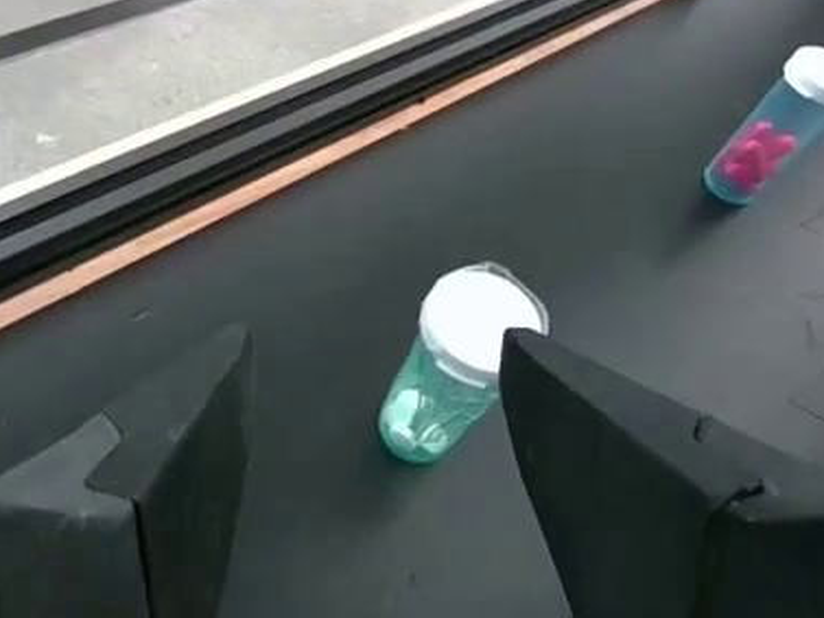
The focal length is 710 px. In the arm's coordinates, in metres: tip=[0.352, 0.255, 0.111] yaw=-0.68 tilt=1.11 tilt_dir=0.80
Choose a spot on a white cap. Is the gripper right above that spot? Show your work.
White cap: at (477, 317)
Spot straight below the gripper: (283, 582)
Offset right in the image ≈ 0.032 m
Offset up in the image ≈ 0.034 m
Image right, in the arm's axes = (cos(yaw), sin(yaw)) = (cos(-0.68), sin(-0.68)) = (0.778, -0.629)
Image up, in the arm's axes = (-sin(yaw), cos(yaw)) = (0.629, 0.778)
Move = offset right × image right + offset up × image up = 0.032 × (0.778, -0.629) + 0.034 × (0.629, 0.778) = (0.046, 0.006) m
Target = tip + move = (0.352, 0.255) + (0.046, 0.006) = (0.398, 0.261) m
Distance to move = √(0.046² + 0.006²) = 0.046 m
Lined up (within 0.02 m)? 0.046 ≥ 0.02, so no
